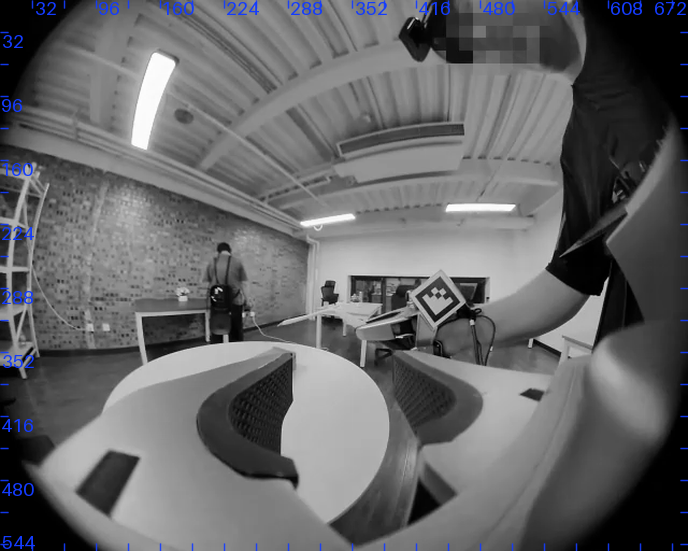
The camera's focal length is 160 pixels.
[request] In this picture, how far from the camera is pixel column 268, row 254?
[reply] 3.47m
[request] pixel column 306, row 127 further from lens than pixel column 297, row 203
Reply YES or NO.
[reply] NO
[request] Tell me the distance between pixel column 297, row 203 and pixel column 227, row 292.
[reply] 2.15m
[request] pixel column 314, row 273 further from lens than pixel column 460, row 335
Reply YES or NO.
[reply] YES
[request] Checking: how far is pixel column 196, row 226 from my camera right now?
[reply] 2.01m
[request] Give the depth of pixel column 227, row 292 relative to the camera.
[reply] 1.48m
